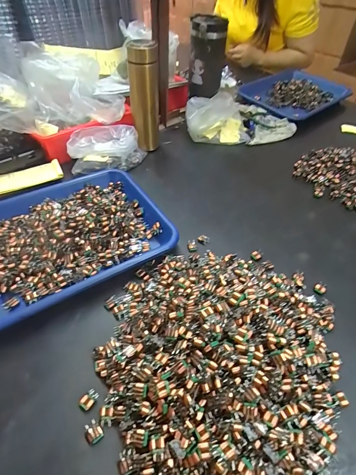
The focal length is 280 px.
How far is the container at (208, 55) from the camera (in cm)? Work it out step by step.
Opposite edges: (209, 14), (206, 98)
Actual span ≈ 21.5 cm
Span in pixels = √((209 − 206)² + (98 − 14)²) = 84 px
Depth = focal length × actual span / span in pixels = 280 × 21.5 / 84 = 71.7 cm
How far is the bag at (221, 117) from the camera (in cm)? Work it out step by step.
Opposite edges: (185, 117), (242, 117)
Actual span ≈ 14.8 cm
Span in pixels = 242 − 185 = 57 px
Depth = focal length × actual span / span in pixels = 280 × 14.8 / 57 = 72.7 cm
